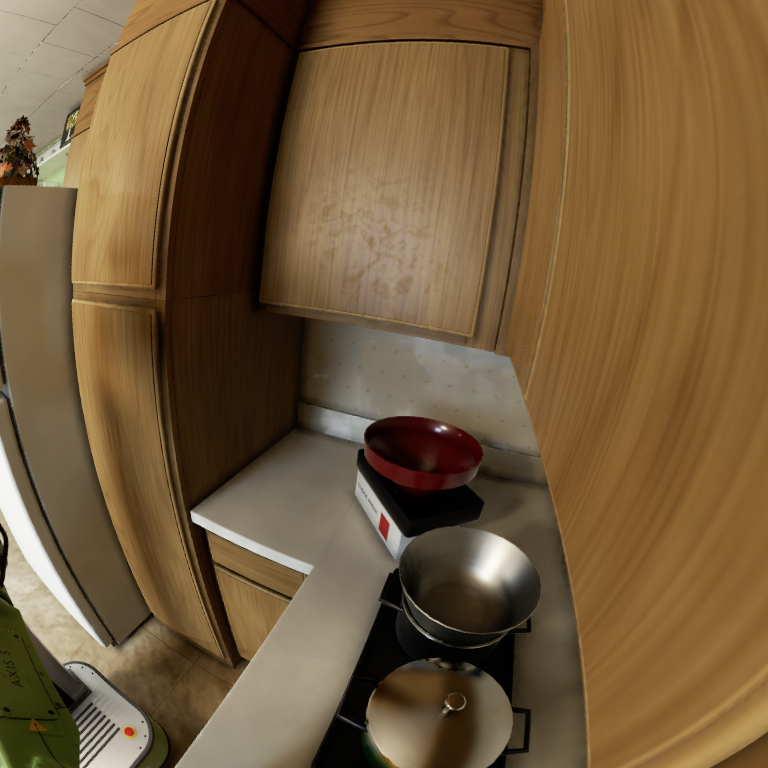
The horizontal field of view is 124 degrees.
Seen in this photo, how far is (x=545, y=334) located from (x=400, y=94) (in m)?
0.695

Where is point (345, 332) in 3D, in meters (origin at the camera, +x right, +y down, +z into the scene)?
(-0.126, -0.169, 1.147)

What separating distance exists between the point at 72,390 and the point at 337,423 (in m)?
0.895

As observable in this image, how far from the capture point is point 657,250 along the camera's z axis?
10.0cm

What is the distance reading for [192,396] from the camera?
714mm

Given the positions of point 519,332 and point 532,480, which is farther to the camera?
point 532,480

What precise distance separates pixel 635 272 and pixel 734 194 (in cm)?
7.2

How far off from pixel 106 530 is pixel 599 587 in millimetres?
1411

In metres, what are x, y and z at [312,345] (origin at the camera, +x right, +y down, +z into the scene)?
(-0.245, -0.132, 1.193)

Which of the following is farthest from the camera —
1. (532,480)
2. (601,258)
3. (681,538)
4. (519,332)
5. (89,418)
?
(532,480)

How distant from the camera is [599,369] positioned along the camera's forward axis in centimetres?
15.3

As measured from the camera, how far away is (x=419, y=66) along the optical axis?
0.580m

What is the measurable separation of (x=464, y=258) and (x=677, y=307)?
0.655 meters

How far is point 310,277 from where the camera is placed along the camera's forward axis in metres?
0.795

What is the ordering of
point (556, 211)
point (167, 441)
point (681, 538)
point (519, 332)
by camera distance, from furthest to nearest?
point (167, 441)
point (519, 332)
point (556, 211)
point (681, 538)

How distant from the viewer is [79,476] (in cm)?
79.8

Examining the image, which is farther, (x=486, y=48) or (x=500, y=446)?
(x=500, y=446)

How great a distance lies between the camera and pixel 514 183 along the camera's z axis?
0.632m

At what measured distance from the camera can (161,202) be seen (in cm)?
51.1

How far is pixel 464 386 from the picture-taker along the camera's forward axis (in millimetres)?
1087

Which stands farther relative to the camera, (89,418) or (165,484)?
(89,418)

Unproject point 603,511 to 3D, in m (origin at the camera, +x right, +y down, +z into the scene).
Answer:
(0.085, 0.050, 0.113)

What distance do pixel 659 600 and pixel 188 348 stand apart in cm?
79.5
